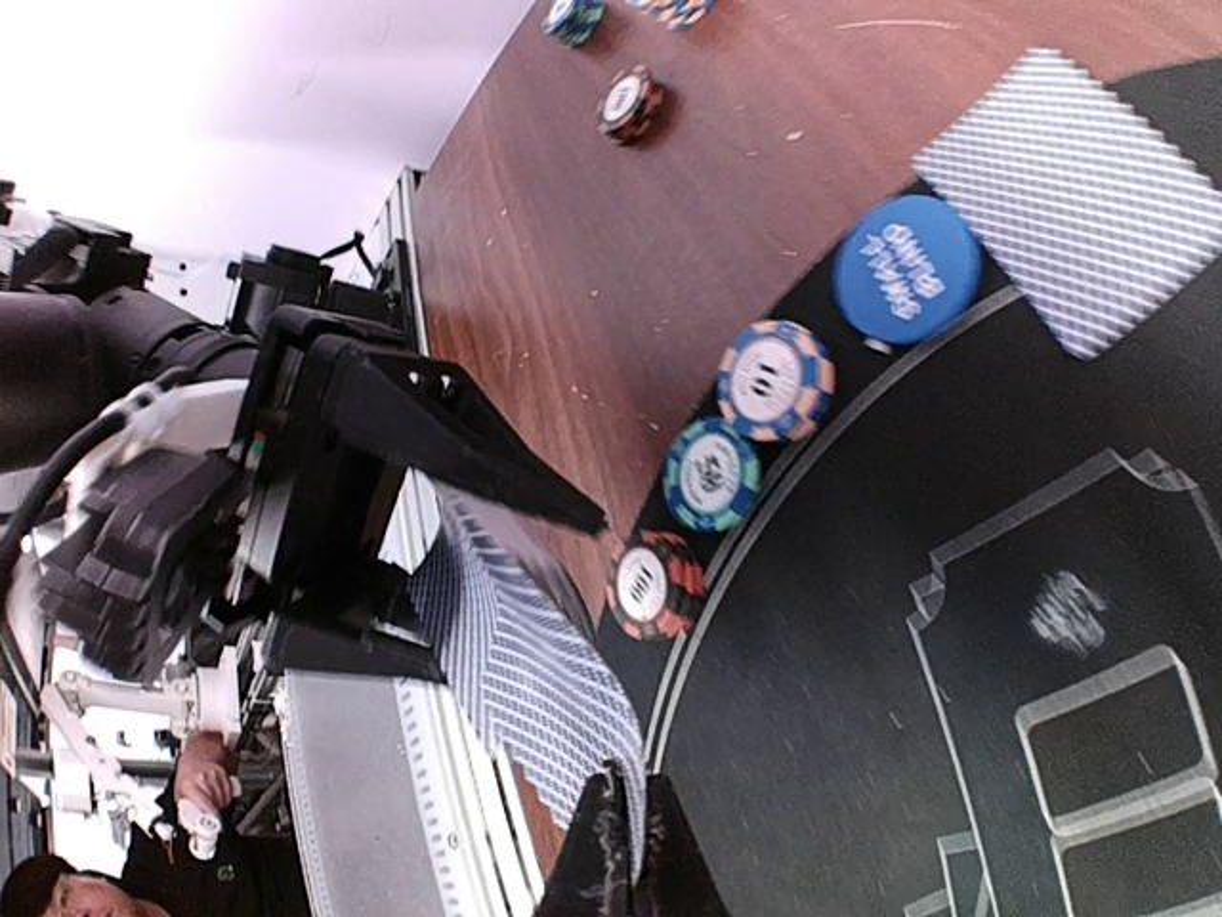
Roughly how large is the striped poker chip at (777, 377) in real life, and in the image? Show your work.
Actual size ≈ 3.9 cm
Edges: (777, 321), (777, 440)
Size in pixels = 440 - 321 = 119 px
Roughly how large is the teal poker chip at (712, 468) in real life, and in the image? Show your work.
Actual size ≈ 3.9 cm
Edges: (712, 419), (712, 530)
Size in pixels = 530 - 419 = 111 px
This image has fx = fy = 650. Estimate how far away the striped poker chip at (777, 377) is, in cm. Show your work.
Depth = focal length · actual size / size in pixels = 650 · 3.9 / 119 = 21.3 cm
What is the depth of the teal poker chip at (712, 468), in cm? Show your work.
Depth = focal length · actual size / size in pixels = 650 · 3.9 / 111 = 22.8 cm
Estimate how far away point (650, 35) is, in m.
0.313
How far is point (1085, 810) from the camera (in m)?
0.115
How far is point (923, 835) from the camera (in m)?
0.147
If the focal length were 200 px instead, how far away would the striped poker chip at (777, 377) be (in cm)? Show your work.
Depth = focal length · actual size / size in pixels = 200 · 3.9 / 119 = 6.6 cm
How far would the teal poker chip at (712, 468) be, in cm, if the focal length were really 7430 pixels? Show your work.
Depth = focal length · actual size / size in pixels = 7430 · 3.9 / 111 = 261.1 cm
